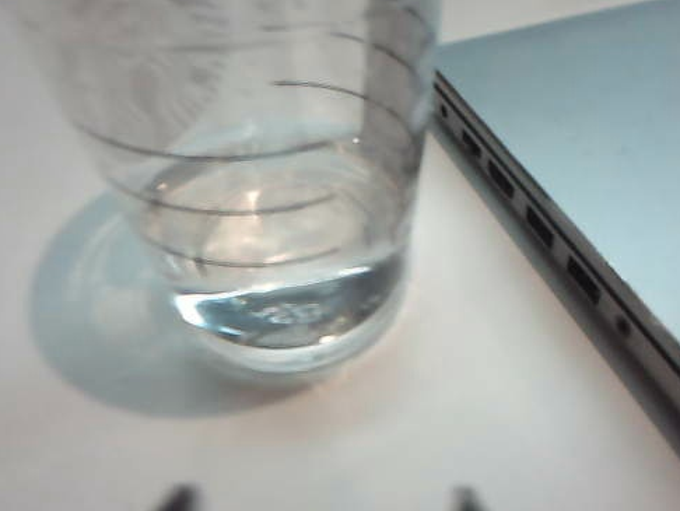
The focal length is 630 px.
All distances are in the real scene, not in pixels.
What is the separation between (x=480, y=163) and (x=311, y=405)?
0.094 m

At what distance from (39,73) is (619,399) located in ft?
0.867

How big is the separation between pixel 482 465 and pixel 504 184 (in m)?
0.087

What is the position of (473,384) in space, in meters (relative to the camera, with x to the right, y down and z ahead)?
(0.032, 0.031, 0.152)

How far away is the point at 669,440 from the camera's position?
0.137m

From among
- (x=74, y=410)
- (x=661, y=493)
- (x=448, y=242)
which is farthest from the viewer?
(x=448, y=242)

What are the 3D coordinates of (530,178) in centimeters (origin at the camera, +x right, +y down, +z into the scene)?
(5.4, -2.2, 17.7)

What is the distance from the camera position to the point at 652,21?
0.775ft

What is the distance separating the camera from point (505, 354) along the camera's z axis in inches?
6.19

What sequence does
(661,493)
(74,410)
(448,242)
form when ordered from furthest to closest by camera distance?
(448,242) → (74,410) → (661,493)

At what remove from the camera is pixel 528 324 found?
16.4 centimetres

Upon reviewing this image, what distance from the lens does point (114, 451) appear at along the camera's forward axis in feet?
0.488

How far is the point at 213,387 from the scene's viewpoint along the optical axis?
159 millimetres

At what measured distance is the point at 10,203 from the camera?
21.9 centimetres

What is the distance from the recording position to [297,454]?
14.4cm

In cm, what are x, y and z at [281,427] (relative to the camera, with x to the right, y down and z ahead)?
(-1.3, 4.0, 14.9)

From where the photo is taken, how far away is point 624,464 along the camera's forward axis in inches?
5.27

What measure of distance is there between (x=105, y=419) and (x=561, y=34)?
199mm

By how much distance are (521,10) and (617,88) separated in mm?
118

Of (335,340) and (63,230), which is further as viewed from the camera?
(63,230)

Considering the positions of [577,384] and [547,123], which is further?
[547,123]

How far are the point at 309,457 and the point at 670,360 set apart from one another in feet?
0.271
